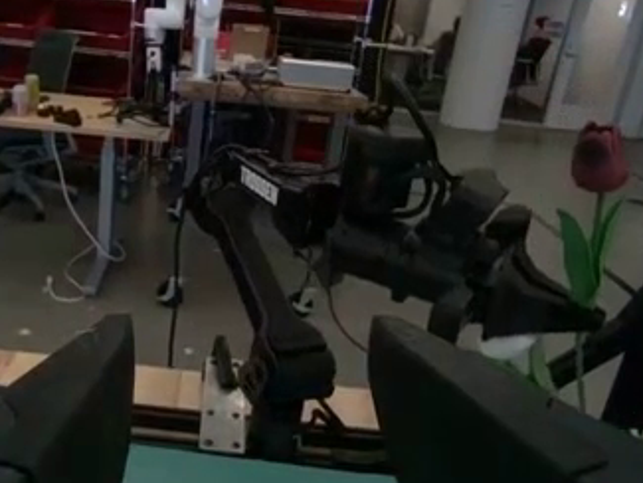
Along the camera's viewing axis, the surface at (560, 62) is 584.1 centimeters out.
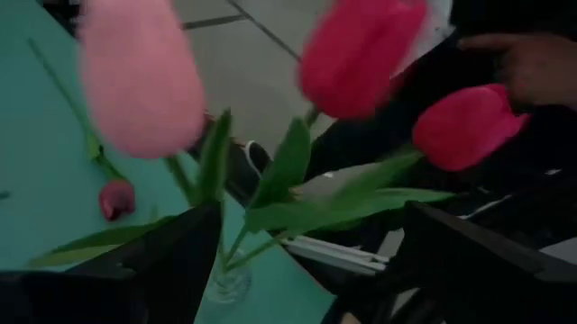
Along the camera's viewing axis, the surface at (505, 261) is 6.3 centimeters out.
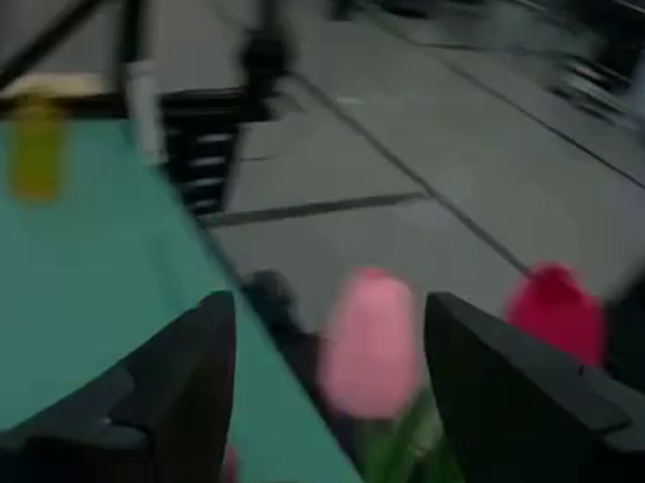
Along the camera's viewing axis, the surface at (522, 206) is 289.8 centimeters out.
